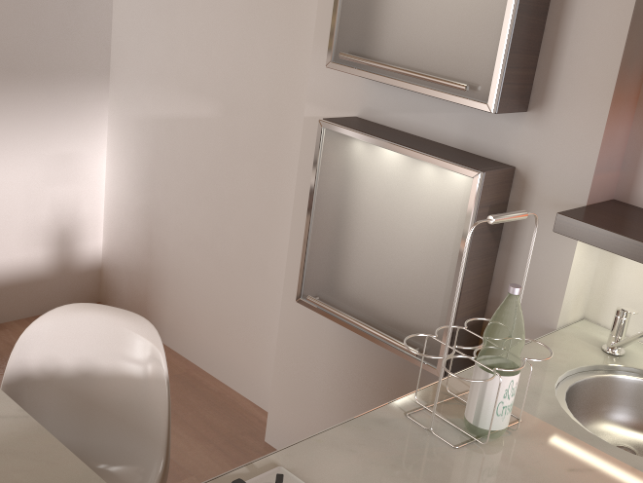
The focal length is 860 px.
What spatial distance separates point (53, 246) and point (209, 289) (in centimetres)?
85

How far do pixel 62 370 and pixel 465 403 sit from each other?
1.04m

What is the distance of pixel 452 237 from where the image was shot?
2.30 meters

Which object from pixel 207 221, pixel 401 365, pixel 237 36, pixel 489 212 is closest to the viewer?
pixel 489 212

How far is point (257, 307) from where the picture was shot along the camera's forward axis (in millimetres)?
3417

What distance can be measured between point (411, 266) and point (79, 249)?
216 cm

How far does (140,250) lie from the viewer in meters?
3.94

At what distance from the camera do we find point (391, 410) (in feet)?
5.84

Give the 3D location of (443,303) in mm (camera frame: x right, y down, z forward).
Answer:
(335, 170, 2359)

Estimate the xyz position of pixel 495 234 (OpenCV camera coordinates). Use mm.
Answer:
(479, -20, 2354)

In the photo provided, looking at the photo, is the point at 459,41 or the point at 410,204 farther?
the point at 410,204

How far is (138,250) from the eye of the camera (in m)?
3.95

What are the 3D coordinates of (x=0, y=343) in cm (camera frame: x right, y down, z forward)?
(-137, 44, 374)

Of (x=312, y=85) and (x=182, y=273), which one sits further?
(x=182, y=273)

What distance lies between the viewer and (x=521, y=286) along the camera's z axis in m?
1.76

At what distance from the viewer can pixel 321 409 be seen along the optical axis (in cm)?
301

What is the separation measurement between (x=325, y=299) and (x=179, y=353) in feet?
4.47

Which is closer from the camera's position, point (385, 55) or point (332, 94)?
point (385, 55)

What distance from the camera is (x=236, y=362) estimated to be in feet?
11.7

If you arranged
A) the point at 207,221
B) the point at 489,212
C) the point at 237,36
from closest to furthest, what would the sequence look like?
the point at 489,212 < the point at 237,36 < the point at 207,221

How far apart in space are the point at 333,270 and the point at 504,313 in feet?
3.44

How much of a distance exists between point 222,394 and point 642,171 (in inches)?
78.6

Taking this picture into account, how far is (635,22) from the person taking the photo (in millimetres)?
2057
